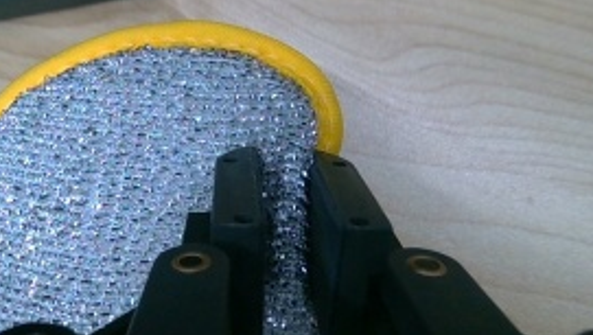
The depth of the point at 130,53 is 0.127m.
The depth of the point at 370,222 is 0.080m.
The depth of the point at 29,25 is 0.166m.
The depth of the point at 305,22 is 0.160m.
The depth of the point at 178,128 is 0.116m.
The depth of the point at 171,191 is 0.110m.
